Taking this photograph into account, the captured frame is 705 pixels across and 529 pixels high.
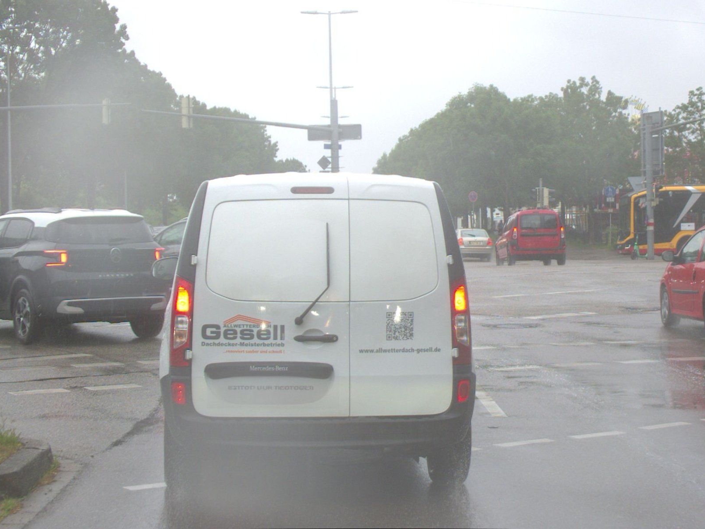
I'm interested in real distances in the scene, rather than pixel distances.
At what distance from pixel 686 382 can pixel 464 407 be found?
6.73m

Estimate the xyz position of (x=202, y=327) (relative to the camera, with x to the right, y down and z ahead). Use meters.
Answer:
(-0.77, 0.32, 7.78)

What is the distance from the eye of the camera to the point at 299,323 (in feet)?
25.6

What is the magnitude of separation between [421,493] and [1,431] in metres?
2.81

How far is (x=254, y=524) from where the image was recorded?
776 centimetres

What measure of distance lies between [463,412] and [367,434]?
0.53m

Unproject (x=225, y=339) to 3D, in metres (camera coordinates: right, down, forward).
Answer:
(-0.66, 0.38, 7.81)

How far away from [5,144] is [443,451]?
62.4 metres

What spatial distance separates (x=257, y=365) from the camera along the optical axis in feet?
25.6

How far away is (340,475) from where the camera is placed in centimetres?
770

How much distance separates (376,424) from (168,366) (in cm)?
112

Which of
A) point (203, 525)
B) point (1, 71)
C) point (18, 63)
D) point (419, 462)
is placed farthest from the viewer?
point (18, 63)

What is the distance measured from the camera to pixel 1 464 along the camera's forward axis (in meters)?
8.40

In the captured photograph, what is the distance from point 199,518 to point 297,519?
51 cm

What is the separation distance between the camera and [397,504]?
25.7ft

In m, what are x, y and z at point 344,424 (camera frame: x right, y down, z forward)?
(-0.04, 0.82, 7.81)

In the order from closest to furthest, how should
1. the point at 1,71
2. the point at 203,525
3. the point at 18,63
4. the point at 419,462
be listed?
the point at 203,525 → the point at 419,462 → the point at 1,71 → the point at 18,63

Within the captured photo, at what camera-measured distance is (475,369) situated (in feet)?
25.9

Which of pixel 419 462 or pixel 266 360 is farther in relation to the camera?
pixel 419 462

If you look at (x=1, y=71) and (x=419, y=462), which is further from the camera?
(x=1, y=71)

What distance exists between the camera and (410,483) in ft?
26.0

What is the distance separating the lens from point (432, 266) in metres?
7.90
